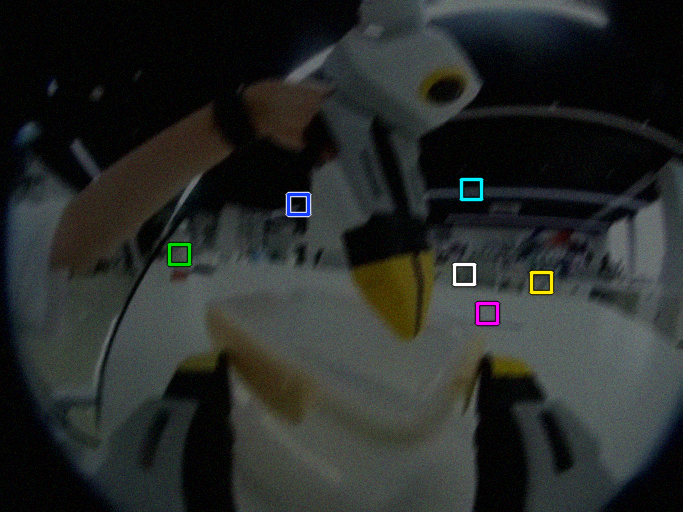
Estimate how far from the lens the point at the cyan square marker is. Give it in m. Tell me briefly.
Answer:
Depth: 4.09 metres.
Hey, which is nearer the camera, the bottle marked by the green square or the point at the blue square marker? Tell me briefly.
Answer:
The bottle marked by the green square, it seems.
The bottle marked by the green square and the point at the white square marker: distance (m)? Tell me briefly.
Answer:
2.29 metres
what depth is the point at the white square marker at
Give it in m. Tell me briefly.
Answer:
Roughly 2.10 metres.
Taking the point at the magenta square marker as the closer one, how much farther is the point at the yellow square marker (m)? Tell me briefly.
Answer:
About 1.11 metres further away.
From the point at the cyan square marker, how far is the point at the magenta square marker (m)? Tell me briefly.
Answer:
Close to 4.51 metres.
